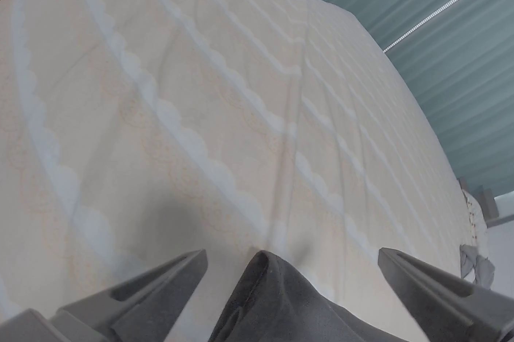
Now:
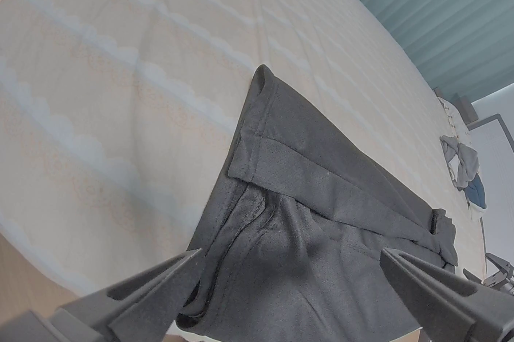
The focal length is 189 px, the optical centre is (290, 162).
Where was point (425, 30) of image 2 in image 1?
[461, 118]
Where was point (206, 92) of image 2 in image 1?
hidden
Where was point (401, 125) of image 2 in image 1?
[427, 255]
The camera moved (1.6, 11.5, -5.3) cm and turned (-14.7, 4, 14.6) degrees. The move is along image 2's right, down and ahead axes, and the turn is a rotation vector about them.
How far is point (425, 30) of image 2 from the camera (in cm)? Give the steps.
In image 1: (461, 118)
Lens distortion: too large to triangulate
Estimated depth: about 109.1 cm
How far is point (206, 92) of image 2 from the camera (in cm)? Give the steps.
In image 1: hidden, so can't triangulate
Estimated depth: about 14.5 cm
